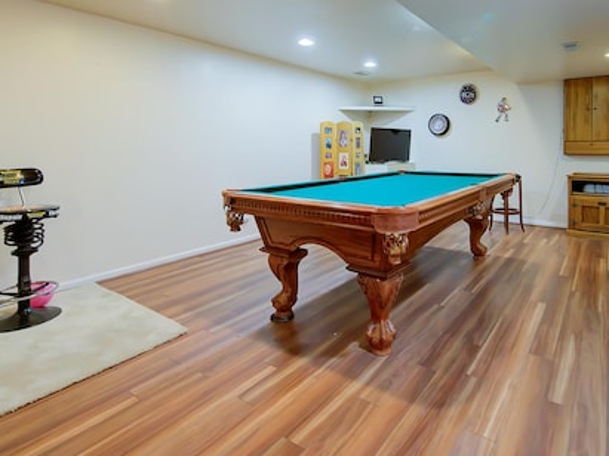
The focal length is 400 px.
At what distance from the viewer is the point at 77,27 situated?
337 centimetres

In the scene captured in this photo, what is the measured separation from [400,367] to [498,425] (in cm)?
56

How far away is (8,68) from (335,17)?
278 centimetres

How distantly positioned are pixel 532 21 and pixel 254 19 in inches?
92.6

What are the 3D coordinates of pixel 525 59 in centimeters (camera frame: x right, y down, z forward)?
(246, -189, 455)

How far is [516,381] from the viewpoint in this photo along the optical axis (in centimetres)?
215

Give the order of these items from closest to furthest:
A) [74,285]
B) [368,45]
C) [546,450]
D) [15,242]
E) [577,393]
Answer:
[546,450] → [577,393] → [15,242] → [74,285] → [368,45]

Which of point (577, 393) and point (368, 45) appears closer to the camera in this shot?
point (577, 393)

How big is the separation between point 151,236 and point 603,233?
18.4 ft

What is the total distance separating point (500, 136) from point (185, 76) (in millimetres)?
4837

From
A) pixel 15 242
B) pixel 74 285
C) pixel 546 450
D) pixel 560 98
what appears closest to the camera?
pixel 546 450

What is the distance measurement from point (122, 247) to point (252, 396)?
251 cm

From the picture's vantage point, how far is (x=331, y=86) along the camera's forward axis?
6.56 meters

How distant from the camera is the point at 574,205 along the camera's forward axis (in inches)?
220

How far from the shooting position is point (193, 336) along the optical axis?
2610mm

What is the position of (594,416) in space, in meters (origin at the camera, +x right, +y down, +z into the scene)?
(1.27, 0.82, 1.88)

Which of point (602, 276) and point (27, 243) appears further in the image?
point (602, 276)

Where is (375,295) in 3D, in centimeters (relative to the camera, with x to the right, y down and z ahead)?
(41, 39, 239)

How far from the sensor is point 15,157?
3114 mm

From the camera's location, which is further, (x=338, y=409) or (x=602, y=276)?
(x=602, y=276)

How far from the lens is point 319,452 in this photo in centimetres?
165

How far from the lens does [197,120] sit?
4459 millimetres

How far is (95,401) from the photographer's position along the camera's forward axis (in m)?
1.96
